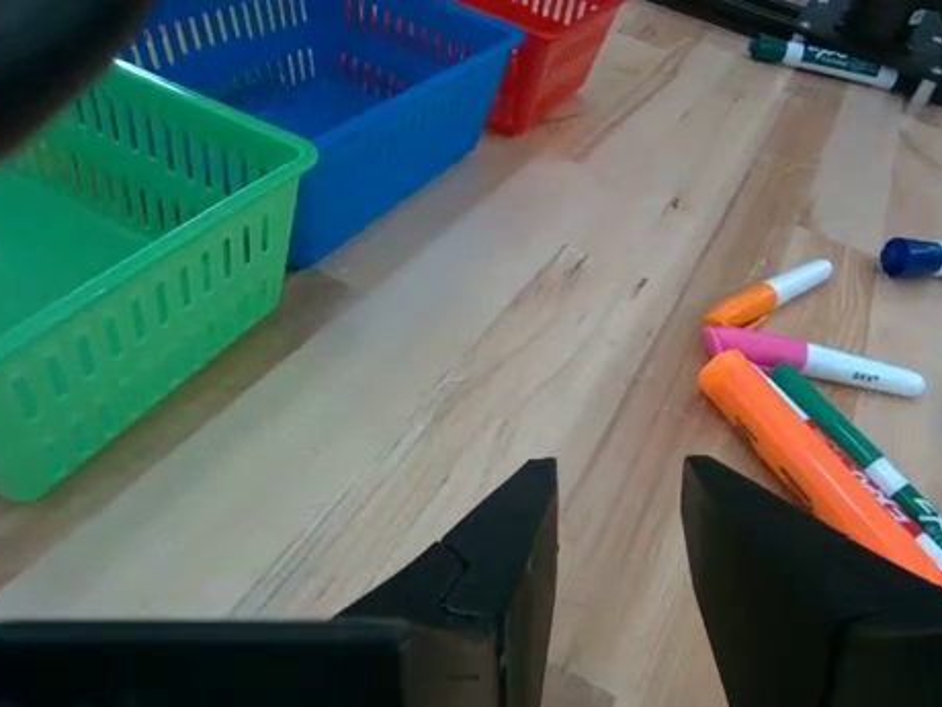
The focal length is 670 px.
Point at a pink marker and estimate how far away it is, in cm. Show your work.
Position in the image: (773, 349)
Edge pixels: (705, 339), (924, 380)
Apparent span = √((924 - 705)² + (380 - 339)²) = 223 px
True span ≈ 8.7 cm
Distance = focal length · true span / apparent span = 670 · 8.7 / 223 = 26.1 cm
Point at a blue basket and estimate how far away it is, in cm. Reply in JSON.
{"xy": [367, 72], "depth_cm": 32.1}
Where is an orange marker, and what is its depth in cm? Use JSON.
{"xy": [758, 412], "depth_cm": 21.2}
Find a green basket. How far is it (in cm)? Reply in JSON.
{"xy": [113, 324], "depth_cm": 14.5}
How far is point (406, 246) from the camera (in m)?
0.257
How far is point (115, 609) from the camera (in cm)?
14.4
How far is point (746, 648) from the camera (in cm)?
8.0
